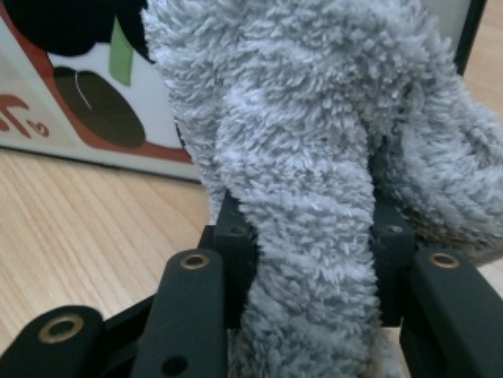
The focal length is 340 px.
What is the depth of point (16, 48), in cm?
13.2
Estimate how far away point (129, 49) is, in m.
0.116
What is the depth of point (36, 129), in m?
0.176
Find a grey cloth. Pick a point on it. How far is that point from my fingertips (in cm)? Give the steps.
Where the fingertips would meet: at (297, 208), depth: about 11.2 cm
Grey cloth: at (316, 158), depth: about 7.7 cm
Ahead = object depth - fingertip depth = 7.7 - 11.2 = -3.5 cm
Right of the fingertips: about 0.1 cm
Down from the fingertips: about -1.3 cm
Distance = sqrt(ahead^2 + right^2 + down^2) = sqrt((-3.5)^2 + 0.1^2 + (-1.3)^2) = 3.7 cm
